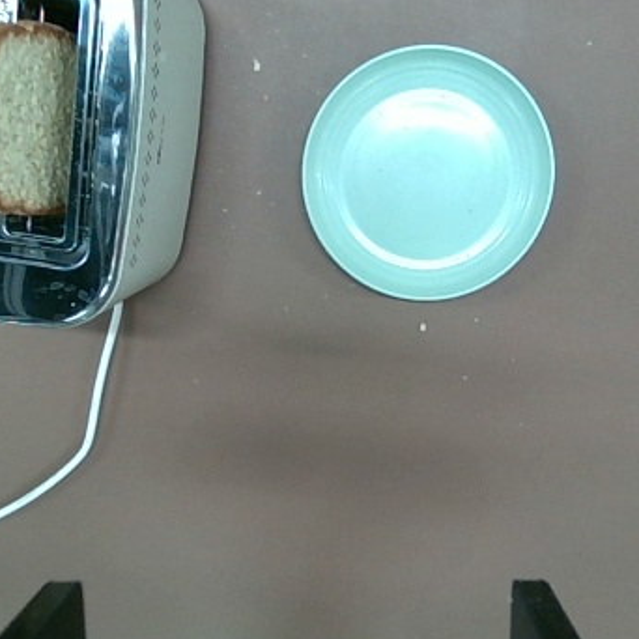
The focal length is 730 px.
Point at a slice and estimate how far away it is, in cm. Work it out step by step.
Position in the image: (14, 109)
Edges: (9, 213), (18, 23)
Size in the image = √((18 - 9)² + (213 - 23)²) = 190 px
True size ≈ 10.1 cm
Distance from the camera = focal length × true size / size in the image = 730 × 10.1 / 190 = 38.8 cm
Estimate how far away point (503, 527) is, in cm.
65.7
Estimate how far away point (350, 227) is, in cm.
59.0
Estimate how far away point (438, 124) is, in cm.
57.3
